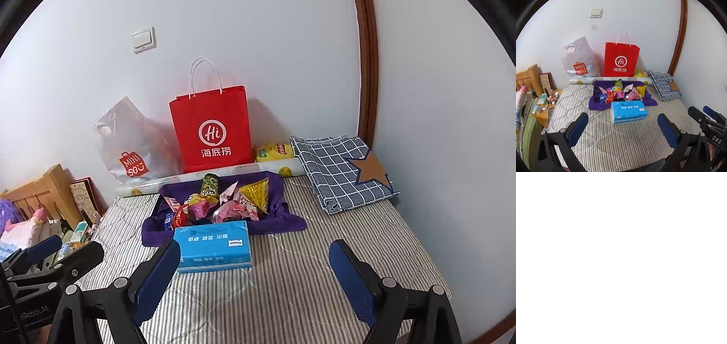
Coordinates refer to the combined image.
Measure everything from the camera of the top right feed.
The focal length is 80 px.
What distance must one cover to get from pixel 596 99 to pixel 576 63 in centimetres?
27.2

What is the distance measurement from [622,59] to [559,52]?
1.516 feet

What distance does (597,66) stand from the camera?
547 mm

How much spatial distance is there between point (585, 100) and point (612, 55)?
13.24 inches

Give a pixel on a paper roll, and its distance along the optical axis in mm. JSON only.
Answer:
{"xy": [584, 80], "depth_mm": 509}

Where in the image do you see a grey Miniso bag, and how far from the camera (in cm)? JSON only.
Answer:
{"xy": [578, 62], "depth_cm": 44.1}

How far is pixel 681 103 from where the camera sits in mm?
538

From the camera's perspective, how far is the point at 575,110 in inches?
13.95

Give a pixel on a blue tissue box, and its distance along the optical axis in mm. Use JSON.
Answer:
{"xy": [629, 111], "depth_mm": 341}

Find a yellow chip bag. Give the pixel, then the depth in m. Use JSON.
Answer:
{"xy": [640, 74], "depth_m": 0.687}

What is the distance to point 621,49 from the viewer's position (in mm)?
485

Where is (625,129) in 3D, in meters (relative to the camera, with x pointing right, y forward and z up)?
(0.008, 0.326, -0.172)

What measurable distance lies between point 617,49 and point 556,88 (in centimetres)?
76.7

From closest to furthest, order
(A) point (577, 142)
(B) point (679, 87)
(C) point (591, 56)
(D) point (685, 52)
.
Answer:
(A) point (577, 142), (C) point (591, 56), (D) point (685, 52), (B) point (679, 87)

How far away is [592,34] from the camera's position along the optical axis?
1.580ft

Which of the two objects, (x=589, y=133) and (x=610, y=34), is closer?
(x=589, y=133)

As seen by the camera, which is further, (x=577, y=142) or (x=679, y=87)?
(x=679, y=87)

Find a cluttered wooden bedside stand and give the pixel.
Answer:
(544, 104)

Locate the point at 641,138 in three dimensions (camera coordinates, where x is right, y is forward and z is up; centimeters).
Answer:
(8.0, 30.0, -20.8)

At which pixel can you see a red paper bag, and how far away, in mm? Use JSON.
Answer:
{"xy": [621, 59], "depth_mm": 535}

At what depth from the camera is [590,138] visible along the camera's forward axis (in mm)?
265

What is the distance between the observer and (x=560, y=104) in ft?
1.166

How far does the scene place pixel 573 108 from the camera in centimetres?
36.4
